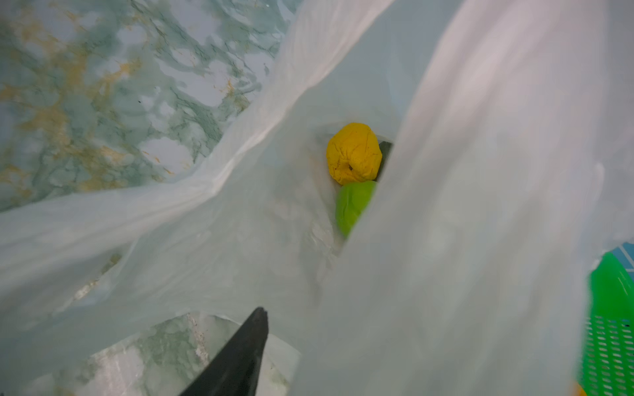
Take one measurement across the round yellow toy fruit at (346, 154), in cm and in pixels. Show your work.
True span ≈ 6.5 cm
Edges: (326, 158), (379, 148)
Span in the image = √((379 - 326)² + (158 - 148)²) = 54 px
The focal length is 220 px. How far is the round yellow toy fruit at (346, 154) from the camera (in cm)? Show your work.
Distance = focal length × true span / span in the image = 220 × 6.5 / 54 = 26.5 cm
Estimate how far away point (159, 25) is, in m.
0.287
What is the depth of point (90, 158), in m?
0.208
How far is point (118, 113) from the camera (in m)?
0.232
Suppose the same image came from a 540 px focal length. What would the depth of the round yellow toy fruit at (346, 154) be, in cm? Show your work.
Distance = focal length × true span / span in the image = 540 × 6.5 / 54 = 65.0 cm
